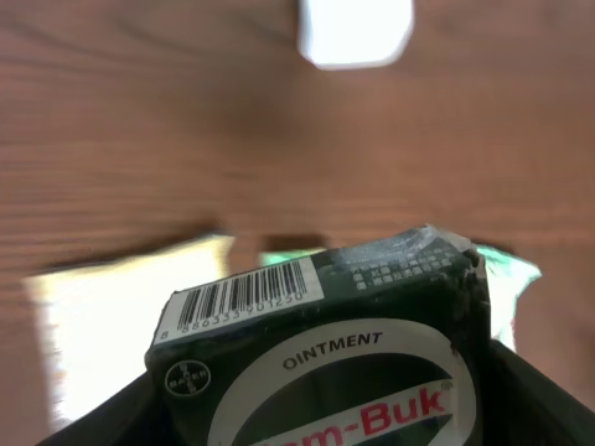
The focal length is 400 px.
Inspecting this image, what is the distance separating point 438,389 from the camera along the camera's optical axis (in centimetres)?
7.4

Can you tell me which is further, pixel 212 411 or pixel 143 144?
pixel 143 144

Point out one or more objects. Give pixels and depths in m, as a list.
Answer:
- box (343,328): 0.071 m

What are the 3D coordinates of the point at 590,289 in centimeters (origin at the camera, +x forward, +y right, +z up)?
(37.0, 28.9, -6.6)

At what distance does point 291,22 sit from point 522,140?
0.252 meters

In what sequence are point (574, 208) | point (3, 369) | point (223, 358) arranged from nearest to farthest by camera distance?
point (223, 358) < point (3, 369) < point (574, 208)

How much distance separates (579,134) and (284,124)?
311mm

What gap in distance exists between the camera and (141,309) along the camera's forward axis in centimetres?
31.2

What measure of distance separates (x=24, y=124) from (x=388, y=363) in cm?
34.9

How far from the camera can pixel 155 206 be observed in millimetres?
326

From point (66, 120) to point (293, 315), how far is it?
326mm

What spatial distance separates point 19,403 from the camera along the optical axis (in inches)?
11.56

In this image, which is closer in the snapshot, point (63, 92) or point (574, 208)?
point (63, 92)

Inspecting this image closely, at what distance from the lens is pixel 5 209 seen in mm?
311

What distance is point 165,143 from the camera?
0.335 m

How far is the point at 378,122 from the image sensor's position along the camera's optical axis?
1.198 feet

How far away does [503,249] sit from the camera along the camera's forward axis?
0.362 m

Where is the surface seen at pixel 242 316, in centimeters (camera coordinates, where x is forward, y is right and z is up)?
(7.3, -1.0, -1.7)
